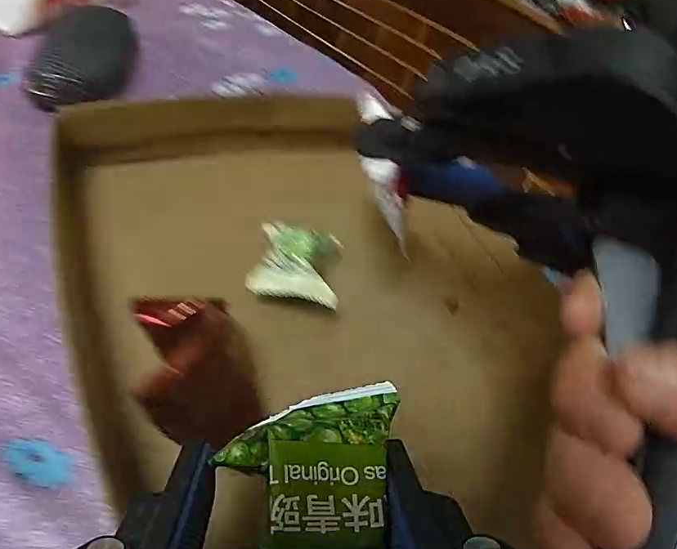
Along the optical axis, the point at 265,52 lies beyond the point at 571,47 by 0.30 meters.
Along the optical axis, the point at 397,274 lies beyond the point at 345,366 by 0.05 meters.
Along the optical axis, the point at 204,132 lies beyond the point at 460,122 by 0.13 meters.
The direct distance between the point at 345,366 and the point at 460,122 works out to 0.11 meters.
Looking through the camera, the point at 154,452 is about 0.15 meters away.
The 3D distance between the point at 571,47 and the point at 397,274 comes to 0.17 meters.
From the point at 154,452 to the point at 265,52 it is 0.35 meters.
